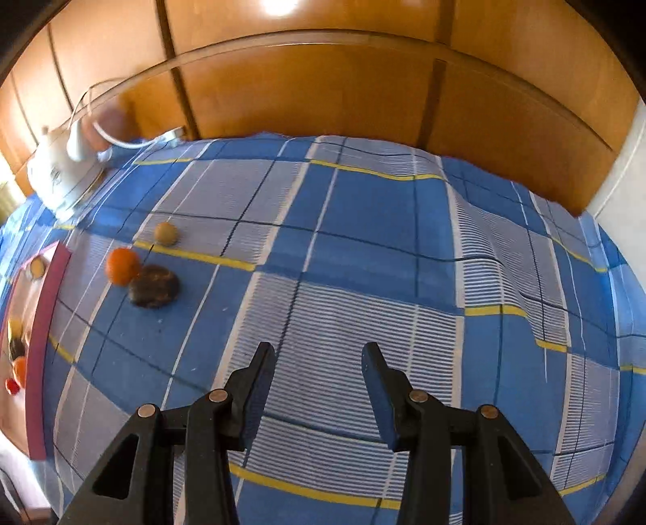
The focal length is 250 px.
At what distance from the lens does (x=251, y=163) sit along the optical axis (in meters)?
0.28

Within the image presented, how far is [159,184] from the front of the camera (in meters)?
0.28

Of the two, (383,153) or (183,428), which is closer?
(183,428)

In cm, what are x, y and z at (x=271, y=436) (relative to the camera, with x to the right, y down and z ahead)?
(-3.1, 10.3, 14.0)

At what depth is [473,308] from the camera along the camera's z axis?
176mm

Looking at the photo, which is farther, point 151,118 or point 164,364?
point 151,118

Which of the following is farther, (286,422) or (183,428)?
(286,422)

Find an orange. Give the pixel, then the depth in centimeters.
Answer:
[122,265], 17.9 centimeters

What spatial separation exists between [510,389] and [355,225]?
0.651 feet

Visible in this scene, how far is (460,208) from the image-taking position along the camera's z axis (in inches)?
8.38

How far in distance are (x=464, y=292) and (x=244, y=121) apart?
38.8 centimetres

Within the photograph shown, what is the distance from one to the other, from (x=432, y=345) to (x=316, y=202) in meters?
0.17

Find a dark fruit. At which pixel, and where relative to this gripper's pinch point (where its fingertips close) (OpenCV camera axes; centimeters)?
[154,286], offset (-13.7, -3.3, 4.4)

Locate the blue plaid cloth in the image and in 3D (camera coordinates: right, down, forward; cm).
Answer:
(363, 226), at (4.3, -5.1, 22.5)

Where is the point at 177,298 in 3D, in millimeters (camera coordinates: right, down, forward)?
(-124, 15, 194)

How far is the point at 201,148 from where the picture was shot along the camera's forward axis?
1.039 ft

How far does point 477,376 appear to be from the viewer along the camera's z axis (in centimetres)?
15.2

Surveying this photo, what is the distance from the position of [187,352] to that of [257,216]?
0.472 feet

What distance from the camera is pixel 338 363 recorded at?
6.55 inches

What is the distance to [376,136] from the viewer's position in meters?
0.31
